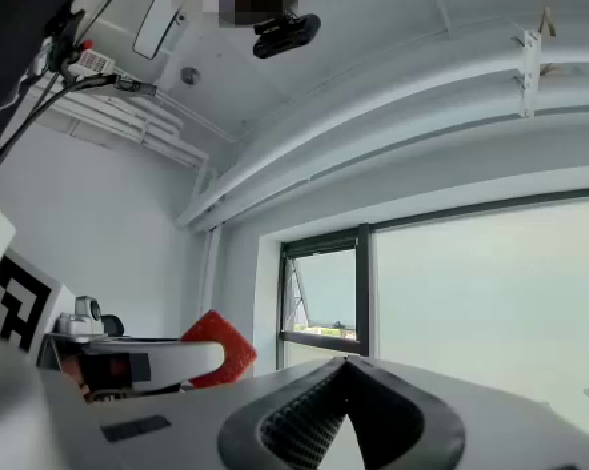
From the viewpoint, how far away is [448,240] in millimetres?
1017

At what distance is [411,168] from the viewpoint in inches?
38.47

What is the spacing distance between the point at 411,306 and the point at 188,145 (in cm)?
268.6

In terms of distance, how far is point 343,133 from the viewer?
949 mm

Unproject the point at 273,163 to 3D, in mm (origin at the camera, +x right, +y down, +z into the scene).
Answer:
(-154, -503, 1414)

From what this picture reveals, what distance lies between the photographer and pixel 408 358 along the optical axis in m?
1.003

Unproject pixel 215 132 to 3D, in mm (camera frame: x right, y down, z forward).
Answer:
(-1026, -1276, 2438)

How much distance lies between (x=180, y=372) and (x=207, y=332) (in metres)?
0.046

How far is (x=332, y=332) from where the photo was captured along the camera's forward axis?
5.459 feet

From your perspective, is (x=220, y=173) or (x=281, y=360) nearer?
(x=281, y=360)

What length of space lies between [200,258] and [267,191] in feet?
4.843

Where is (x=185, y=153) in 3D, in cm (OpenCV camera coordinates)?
(-129.9, -95.2, 228.5)

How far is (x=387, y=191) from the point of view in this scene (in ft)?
3.469

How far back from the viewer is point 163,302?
2.068m

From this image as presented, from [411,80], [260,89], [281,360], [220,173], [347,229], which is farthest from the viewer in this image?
[220,173]

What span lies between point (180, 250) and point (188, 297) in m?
0.538

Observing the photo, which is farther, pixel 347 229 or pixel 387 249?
pixel 347 229

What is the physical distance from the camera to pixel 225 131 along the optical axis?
2469mm

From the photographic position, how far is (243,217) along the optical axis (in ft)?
6.848

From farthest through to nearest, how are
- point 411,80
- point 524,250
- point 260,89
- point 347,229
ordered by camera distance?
point 260,89, point 347,229, point 524,250, point 411,80

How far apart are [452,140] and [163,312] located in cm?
290.5

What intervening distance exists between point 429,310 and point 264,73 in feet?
7.934

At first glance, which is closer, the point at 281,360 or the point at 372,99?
the point at 372,99
